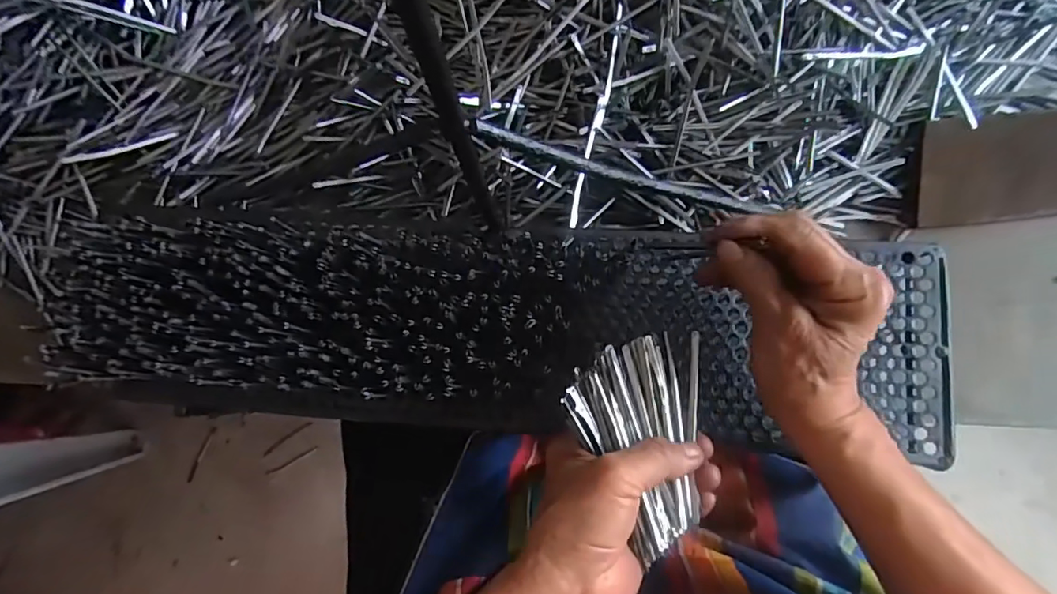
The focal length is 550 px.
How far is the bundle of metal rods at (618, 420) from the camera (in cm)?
31.4
